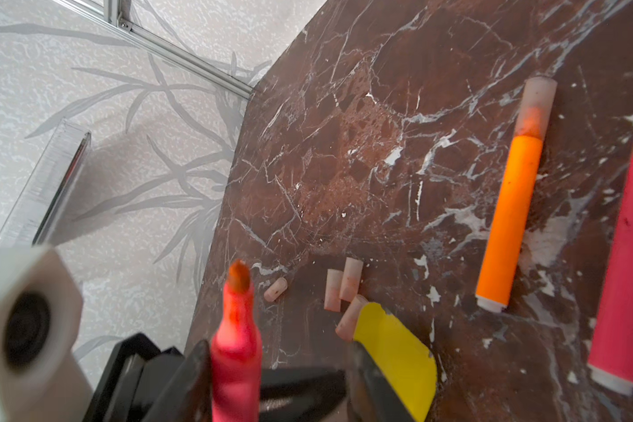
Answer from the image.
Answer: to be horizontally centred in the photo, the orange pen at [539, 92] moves left.
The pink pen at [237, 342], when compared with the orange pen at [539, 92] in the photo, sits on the left.
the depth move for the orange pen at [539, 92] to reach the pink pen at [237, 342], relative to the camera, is closer
